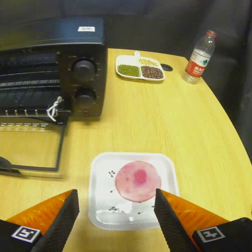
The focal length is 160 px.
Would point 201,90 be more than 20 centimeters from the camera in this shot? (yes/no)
yes
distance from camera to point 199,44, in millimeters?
Approximately 401 millimeters.
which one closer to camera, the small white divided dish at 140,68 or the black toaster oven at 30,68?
The black toaster oven is in front.
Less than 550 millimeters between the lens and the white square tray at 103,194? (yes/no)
yes
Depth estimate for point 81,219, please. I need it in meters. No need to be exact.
Maybe 0.20 meters.
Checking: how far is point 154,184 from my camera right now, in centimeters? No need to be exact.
Looks like 26 centimeters.
